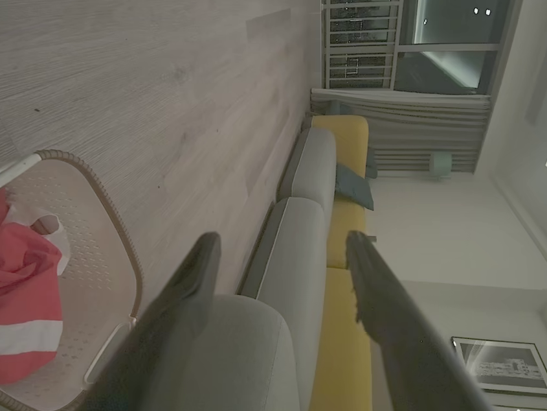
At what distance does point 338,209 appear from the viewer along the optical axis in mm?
2984

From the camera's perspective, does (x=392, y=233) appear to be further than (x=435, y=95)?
No

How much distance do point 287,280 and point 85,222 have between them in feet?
3.587

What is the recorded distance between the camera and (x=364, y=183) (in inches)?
131.94

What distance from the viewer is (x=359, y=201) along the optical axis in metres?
3.053

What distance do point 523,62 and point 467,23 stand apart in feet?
2.988

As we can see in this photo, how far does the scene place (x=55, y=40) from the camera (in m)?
0.523

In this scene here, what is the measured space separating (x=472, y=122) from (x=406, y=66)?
46.36 inches

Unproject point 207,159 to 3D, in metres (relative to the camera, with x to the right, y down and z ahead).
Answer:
(-0.232, -0.161, 1.117)

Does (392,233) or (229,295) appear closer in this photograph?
(229,295)

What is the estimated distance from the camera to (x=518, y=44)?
3.247 meters

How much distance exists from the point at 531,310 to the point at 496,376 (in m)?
0.711

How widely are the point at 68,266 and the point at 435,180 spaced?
417.9 centimetres

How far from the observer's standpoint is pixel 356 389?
5.295ft

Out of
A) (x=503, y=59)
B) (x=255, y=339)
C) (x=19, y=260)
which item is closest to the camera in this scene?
(x=19, y=260)

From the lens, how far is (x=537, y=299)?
229.2 centimetres

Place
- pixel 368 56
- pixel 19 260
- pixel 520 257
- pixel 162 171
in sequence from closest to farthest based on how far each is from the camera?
pixel 19 260, pixel 162 171, pixel 520 257, pixel 368 56

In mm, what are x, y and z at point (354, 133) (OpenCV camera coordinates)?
(840, -757, 3243)

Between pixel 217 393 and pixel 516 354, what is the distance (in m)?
2.481

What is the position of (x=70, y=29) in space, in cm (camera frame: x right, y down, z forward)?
(-35.3, -30.7, 55.2)

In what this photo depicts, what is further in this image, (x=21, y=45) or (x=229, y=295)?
(x=229, y=295)

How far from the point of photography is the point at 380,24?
12.675ft

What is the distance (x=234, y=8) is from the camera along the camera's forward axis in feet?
4.271
